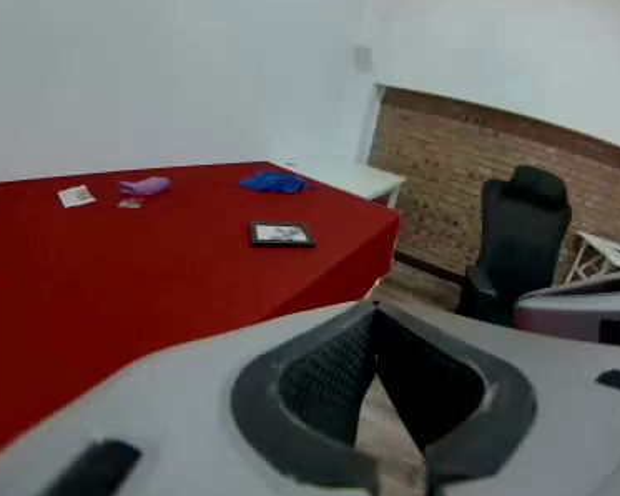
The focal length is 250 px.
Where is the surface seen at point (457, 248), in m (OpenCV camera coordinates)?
(1.182, 0.055, 1.835)

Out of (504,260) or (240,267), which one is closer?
(240,267)

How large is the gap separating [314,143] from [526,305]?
1.677m

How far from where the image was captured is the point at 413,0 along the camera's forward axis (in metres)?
1.190

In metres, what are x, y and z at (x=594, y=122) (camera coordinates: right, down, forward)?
(1.821, -0.705, 0.827)

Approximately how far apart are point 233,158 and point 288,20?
76.2 centimetres

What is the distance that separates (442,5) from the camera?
1090 millimetres

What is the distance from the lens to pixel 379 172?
1.738 m

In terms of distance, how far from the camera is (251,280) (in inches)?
19.82

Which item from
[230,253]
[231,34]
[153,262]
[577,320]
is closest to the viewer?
[577,320]

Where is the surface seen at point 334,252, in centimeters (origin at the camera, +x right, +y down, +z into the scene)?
(6.1, 1.1, 64.2)

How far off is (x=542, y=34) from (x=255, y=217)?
82.12 inches

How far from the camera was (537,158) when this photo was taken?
125.0 centimetres

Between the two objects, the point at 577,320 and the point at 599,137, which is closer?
the point at 577,320

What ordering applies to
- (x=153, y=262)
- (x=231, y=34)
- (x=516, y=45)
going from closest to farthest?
1. (x=153, y=262)
2. (x=231, y=34)
3. (x=516, y=45)

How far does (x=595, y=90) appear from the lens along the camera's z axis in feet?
2.405

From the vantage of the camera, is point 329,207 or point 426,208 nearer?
point 329,207

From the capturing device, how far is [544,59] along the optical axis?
0.863 metres

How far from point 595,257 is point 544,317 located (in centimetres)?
217.3

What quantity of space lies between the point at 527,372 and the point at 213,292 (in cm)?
46.6

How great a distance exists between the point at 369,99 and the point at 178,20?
1459 millimetres

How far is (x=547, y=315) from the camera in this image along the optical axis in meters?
0.111

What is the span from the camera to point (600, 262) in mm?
1131
